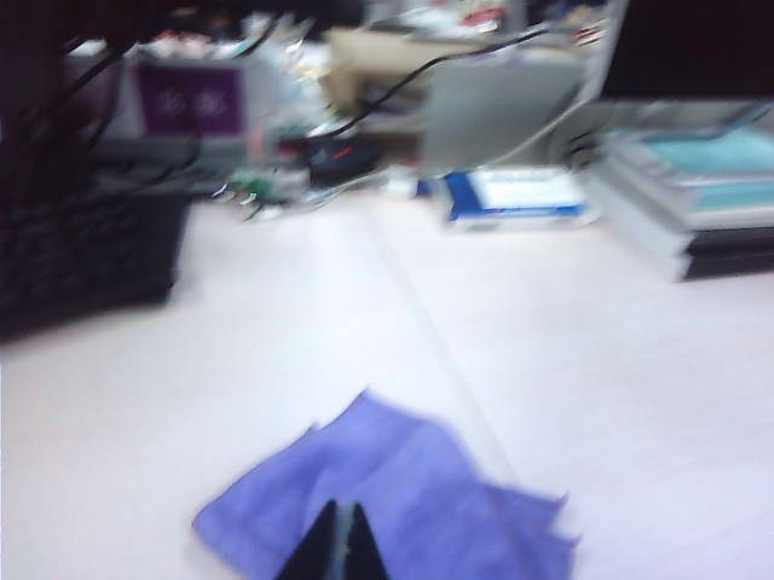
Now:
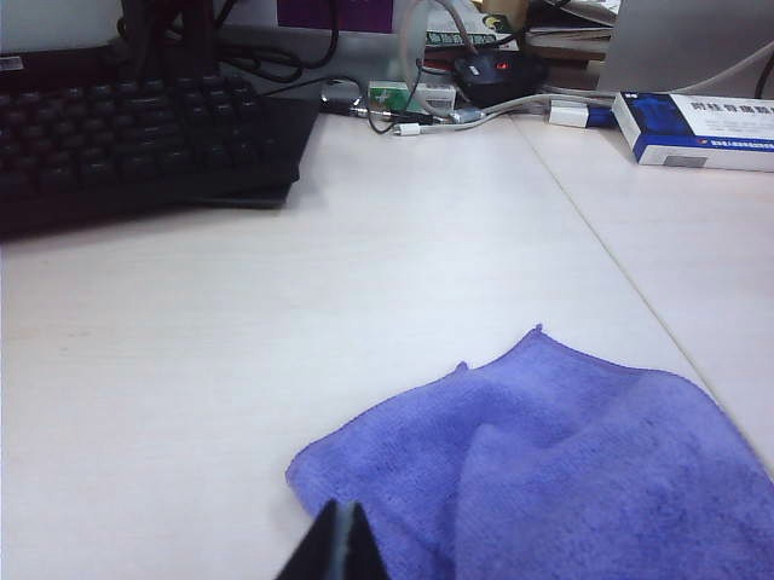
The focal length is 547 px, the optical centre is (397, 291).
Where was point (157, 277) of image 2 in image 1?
[69, 383]
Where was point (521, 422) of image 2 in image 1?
[348, 465]
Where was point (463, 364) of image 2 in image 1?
[311, 428]
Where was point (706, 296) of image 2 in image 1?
[486, 344]
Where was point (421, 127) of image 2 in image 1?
[279, 211]
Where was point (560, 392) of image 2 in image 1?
[378, 436]
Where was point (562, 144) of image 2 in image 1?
[395, 216]
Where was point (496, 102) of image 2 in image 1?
[340, 182]
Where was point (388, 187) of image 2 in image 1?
[255, 274]
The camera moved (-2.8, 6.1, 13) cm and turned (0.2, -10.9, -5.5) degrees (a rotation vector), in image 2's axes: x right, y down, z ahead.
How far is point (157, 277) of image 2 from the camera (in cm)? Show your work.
In image 1: (69, 383)
Lens distortion: small
With the camera's turn undone = (69, 383) rotated by (-0.2, 10.9, 5.5) degrees = (191, 352)
Shift in y = 352 − 277 = 75 px
Pixels from centre = 352 − 291 = 61 px
Depth = (focal length × move down − pixels from centre × move ahead) / shift = (547 × 6.1 − 61 × 13) / 75 = (3336.7 − 793) / 75 = 2543.7 / 75 = 33.9 cm
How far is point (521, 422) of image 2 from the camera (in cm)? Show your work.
In image 1: (348, 465)
Lens distortion: small
With the camera's turn undone = (348, 465) rotated by (-0.2, 10.9, 5.5) degrees = (436, 466)
Shift in x = 436 − 521 = -85 px
Pixels from centre = 436 − 397 = 39 px
Depth = (focal length × move right − pixels from centre × move ahead) / shift = (547 × (-2.8) − 39 × 13) / (-85) = (-1531.6 − 507) / (-85) = -2038.6 / (-85) = 24.0 cm
